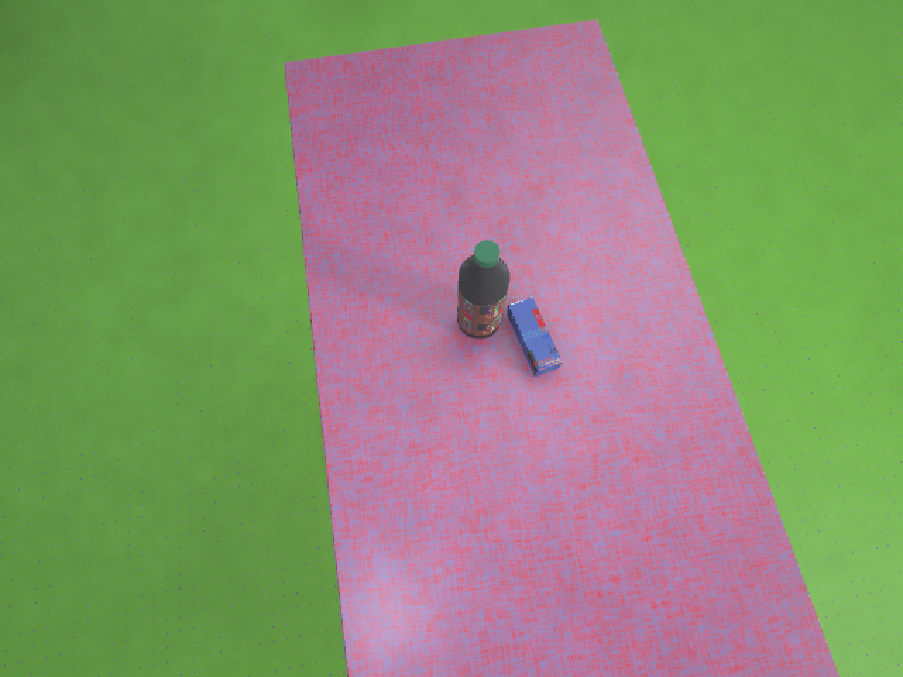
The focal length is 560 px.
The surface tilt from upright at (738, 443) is 90°.
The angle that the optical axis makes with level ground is 70°.
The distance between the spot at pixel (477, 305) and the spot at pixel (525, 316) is 12.2cm.
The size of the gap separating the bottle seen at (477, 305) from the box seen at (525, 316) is 1.0cm.
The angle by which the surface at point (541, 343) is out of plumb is 90°.
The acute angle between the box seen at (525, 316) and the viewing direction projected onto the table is 20°.
